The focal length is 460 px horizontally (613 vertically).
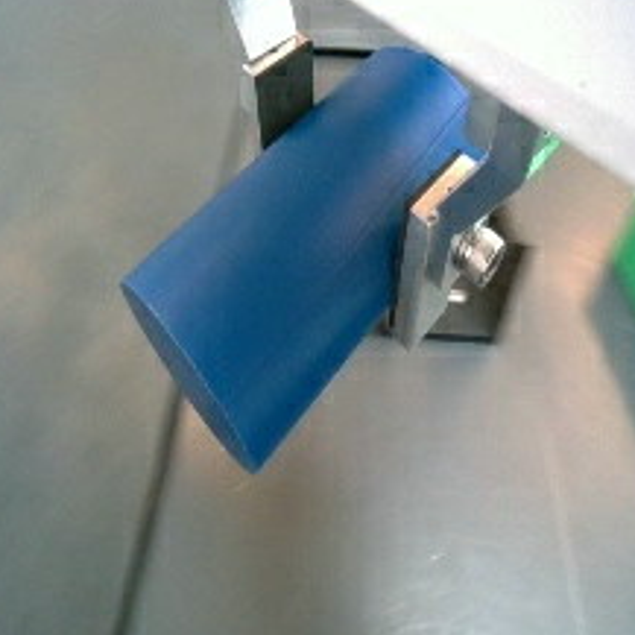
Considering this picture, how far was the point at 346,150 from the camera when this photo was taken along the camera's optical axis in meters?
0.121

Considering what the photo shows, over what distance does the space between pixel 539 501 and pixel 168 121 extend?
35.0 cm

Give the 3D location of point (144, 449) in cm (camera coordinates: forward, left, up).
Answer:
(28.0, 10.6, -6.1)

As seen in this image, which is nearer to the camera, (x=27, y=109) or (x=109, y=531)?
(x=109, y=531)

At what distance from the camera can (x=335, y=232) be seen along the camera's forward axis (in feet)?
0.371

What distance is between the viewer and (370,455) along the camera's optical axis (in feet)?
0.957

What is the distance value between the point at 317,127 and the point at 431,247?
43mm

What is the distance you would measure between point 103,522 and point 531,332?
298mm

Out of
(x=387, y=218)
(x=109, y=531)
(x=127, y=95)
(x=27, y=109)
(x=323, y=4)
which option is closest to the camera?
(x=387, y=218)

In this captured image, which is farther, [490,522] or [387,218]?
[490,522]

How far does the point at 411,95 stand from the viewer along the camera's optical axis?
13.1 cm

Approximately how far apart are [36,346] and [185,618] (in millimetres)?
140

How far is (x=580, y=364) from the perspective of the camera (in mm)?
319

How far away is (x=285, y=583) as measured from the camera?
0.255 metres

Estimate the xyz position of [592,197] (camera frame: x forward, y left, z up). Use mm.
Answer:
(401, -245, 80)

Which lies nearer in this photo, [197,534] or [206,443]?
[197,534]

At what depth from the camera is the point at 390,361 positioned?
1.065 ft

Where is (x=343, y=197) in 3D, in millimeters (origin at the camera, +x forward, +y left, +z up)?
(116, -7, 23)

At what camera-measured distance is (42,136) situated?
11.74 inches

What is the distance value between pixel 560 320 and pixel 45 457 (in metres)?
0.345

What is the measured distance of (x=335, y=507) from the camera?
276 millimetres

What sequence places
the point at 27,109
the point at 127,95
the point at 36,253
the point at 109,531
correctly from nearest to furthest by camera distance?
1. the point at 109,531
2. the point at 36,253
3. the point at 27,109
4. the point at 127,95
